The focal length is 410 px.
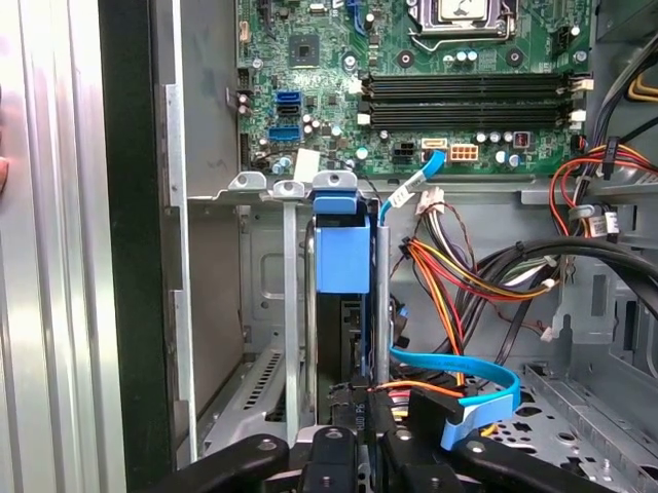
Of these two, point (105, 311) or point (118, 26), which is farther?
point (105, 311)

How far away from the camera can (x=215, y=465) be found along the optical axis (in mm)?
99

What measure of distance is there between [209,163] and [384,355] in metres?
0.157

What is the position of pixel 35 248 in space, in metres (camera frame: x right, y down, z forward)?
(-0.247, -0.003, 0.339)

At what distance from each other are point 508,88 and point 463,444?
0.834 feet

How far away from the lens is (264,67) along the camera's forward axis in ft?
0.969

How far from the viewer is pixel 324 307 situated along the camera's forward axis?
0.169 meters

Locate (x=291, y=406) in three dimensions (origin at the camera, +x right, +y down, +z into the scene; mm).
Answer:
(-16, 66, 174)

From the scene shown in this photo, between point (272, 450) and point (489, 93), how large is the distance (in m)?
0.271

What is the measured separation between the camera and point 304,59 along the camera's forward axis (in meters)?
0.293

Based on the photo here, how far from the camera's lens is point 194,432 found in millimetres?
164

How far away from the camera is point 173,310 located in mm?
157

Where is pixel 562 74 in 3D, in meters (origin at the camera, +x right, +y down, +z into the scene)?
(0.159, -0.121, 0.274)

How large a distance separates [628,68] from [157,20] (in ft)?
0.977

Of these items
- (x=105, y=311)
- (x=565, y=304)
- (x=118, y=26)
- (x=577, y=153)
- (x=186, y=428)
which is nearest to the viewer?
(x=118, y=26)

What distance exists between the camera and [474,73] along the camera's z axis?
286mm

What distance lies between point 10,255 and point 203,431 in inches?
10.44

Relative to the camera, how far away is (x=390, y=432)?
0.386ft

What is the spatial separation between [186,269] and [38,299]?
26.9 cm

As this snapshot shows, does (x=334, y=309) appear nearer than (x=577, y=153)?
Yes

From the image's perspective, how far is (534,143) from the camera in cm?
28.9

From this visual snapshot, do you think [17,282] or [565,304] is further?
[17,282]

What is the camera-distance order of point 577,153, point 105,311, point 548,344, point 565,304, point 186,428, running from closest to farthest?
point 186,428
point 565,304
point 577,153
point 548,344
point 105,311
